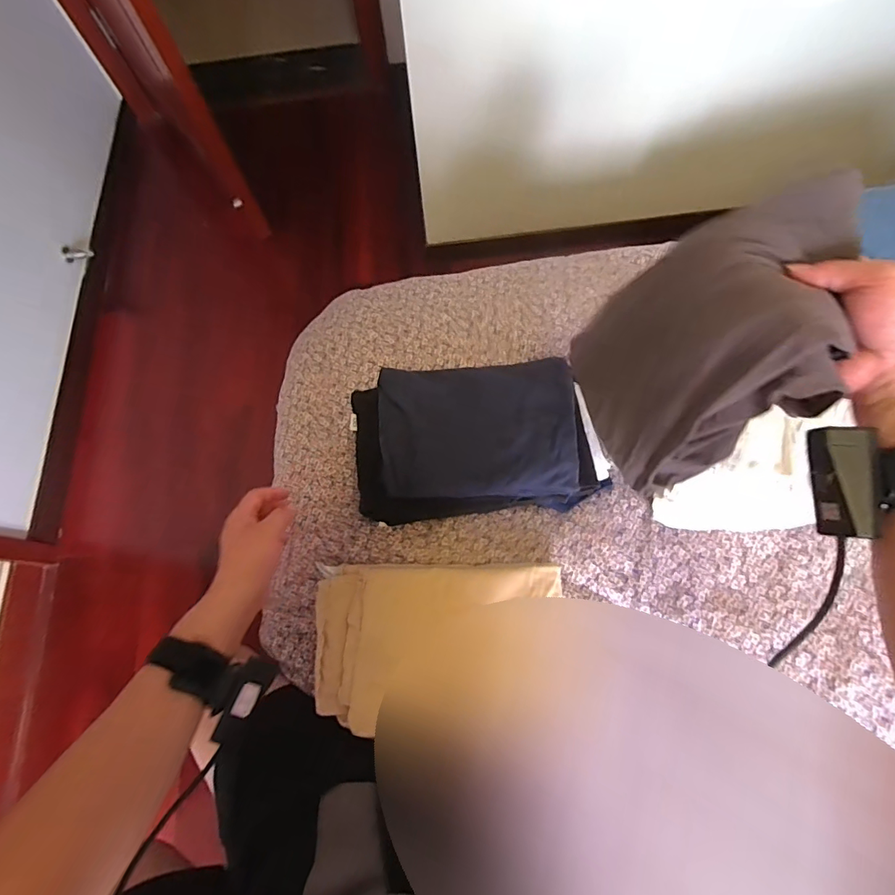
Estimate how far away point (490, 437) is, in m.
0.518
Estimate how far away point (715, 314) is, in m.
0.315
